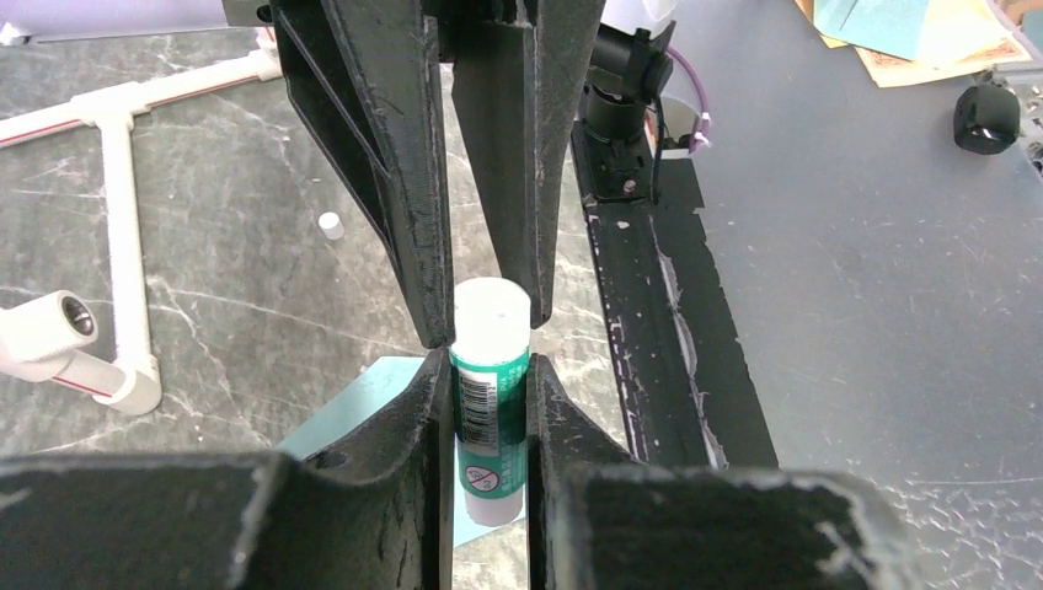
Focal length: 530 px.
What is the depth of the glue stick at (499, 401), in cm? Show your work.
Actual span ≈ 1.4 cm
Endpoints: (454, 401), (524, 402)
Apparent span = √((524 − 454)² + (402 − 401)²) = 70 px
Depth = focal length × actual span ÷ apparent span = 530 × 1.4 ÷ 70 = 10.6 cm
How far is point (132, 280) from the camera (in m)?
0.491
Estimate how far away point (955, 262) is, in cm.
52.8
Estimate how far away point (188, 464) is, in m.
0.034
